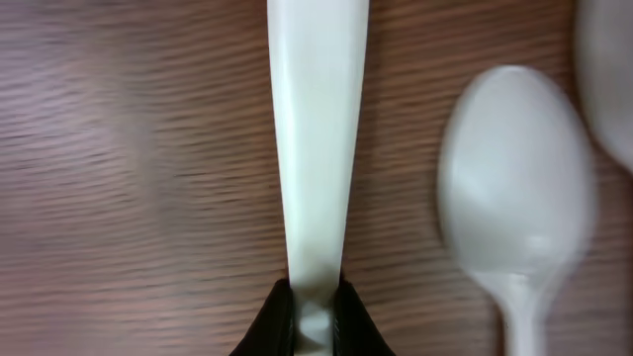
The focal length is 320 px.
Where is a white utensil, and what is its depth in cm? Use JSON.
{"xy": [517, 193], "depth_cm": 8.3}
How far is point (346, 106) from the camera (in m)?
0.077
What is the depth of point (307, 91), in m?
0.077
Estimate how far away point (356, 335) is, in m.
0.061
